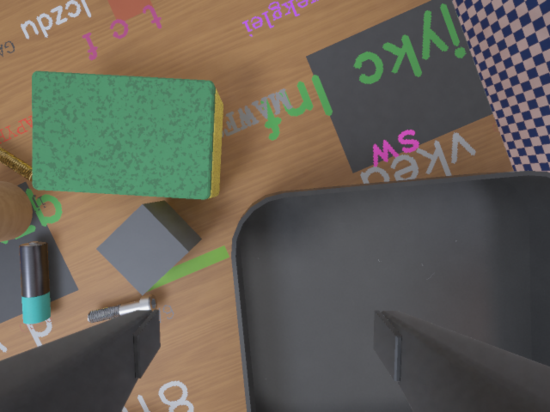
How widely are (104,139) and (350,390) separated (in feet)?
0.711

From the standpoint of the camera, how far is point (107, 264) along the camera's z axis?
0.594 ft

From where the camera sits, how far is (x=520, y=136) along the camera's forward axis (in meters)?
0.409

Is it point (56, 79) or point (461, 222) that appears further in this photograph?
point (461, 222)

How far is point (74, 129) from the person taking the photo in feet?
0.451

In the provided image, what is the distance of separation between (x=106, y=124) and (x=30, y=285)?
116mm

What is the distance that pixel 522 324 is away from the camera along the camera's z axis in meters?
0.196

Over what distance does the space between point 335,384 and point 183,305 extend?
0.378 feet

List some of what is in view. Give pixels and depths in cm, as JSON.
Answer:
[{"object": "cube", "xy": [149, 244], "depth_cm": 14.7}, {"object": "sponge", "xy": [125, 135], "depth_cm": 13.9}, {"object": "tray", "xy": [412, 263], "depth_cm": 18.9}, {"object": "bolt", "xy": [123, 308], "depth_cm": 17.4}, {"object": "battery", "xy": [34, 281], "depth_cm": 16.6}]

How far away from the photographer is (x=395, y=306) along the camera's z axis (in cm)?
19.1

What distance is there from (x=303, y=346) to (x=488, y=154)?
172 mm

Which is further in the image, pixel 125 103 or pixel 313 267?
pixel 313 267

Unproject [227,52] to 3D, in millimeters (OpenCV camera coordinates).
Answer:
(-31, -96, 175)

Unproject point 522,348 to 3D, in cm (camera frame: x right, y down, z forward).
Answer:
(16.2, 9.4, 19.8)

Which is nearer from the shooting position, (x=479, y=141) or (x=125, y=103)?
(x=125, y=103)

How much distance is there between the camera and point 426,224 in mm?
188

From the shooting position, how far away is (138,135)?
0.140m

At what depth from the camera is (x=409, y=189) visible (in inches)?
7.29
